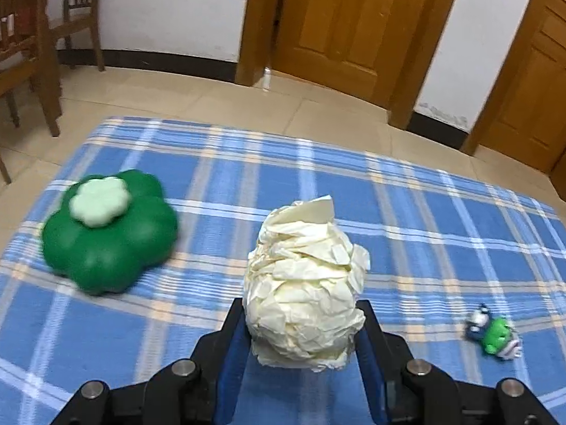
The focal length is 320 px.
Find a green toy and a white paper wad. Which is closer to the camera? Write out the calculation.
Green toy: pixel (112, 228), depth ≈ 15.9 cm
White paper wad: pixel (305, 270), depth ≈ 9.8 cm
Compare the depths: 9.8 < 15.9
Closer to the camera: white paper wad
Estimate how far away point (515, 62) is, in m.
1.22
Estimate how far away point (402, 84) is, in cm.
153.4
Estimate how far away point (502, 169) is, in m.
1.65
